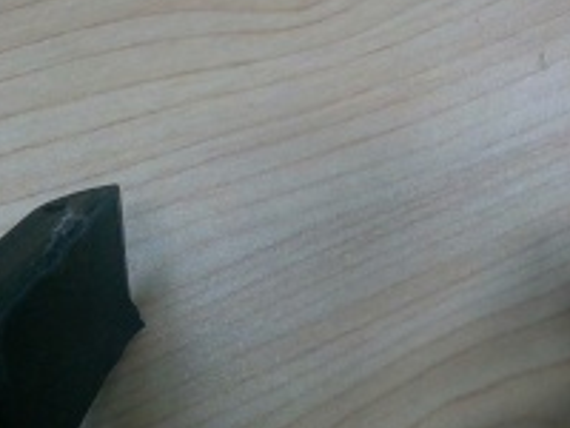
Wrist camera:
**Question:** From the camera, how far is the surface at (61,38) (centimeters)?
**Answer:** 12.7

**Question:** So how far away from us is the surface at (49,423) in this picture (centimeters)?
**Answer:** 6.9

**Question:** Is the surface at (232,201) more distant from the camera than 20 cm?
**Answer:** no

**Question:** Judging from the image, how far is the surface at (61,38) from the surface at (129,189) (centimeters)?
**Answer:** 3.9

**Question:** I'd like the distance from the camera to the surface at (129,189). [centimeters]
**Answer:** 11.2

